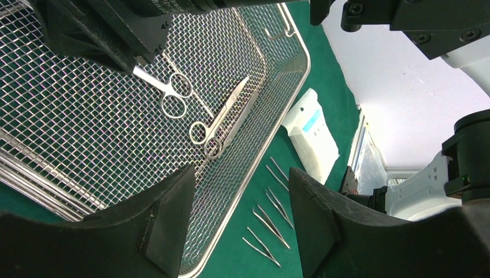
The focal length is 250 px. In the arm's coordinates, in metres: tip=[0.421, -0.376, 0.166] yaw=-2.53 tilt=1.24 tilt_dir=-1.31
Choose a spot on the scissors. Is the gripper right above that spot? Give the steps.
Scissors: at (167, 89)
Spot straight below the gripper: (142, 180)
Gap right in the image: about 0.015 m
Gap up in the image: about 0.097 m
Image right, in the arm's axes = (cos(yaw), sin(yaw)) = (cos(-2.53), sin(-2.53)) = (-0.819, -0.574)
Image up, in the arm's axes = (-sin(yaw), cos(yaw)) = (0.574, -0.819)
Move = gap right * image right + gap up * image up = 0.015 * (-0.819, -0.574) + 0.097 * (0.574, -0.819) = (0.043, -0.088) m
Target = tip + move = (0.421, -0.376) + (0.043, -0.088) = (0.464, -0.464) m
Length of the move = sqrt(0.043^2 + (-0.088)^2) = 0.098 m
Lined up (within 0.02 m)? 0.098 >= 0.02, so no
